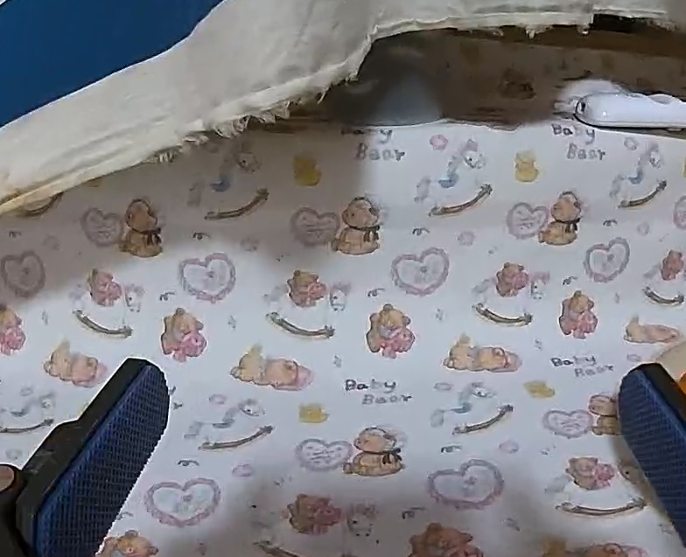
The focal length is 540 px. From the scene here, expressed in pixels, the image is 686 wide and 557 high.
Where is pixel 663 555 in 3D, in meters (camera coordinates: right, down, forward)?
(0.130, 0.123, 0.175)

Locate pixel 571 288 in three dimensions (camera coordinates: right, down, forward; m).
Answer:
(0.156, 0.010, 0.346)

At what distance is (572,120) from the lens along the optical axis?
0.32m

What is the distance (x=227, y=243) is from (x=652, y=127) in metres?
0.28

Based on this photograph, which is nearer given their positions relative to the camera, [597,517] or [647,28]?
[597,517]

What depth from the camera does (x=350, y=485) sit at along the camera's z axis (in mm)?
242

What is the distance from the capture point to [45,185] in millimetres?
237

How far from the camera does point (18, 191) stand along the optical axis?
0.770ft

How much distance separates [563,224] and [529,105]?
0.360ft

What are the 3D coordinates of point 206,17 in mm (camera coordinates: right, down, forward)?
(-58, -104, 196)

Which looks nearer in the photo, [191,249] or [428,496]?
[428,496]

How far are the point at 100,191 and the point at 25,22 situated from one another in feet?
0.37

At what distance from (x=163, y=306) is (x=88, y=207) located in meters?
0.08

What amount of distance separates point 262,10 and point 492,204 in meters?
0.19

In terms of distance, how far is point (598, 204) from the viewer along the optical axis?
32.1cm

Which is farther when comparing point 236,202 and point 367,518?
point 236,202

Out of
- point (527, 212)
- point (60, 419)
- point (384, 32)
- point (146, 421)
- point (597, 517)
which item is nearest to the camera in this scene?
point (146, 421)

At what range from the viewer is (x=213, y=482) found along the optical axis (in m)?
0.24

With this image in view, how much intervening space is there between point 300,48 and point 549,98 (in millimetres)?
274

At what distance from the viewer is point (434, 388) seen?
0.31m

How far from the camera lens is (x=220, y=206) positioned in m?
0.30

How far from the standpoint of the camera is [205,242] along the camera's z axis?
316 millimetres

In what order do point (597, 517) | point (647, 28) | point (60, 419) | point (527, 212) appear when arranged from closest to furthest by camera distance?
point (597, 517) → point (60, 419) → point (527, 212) → point (647, 28)
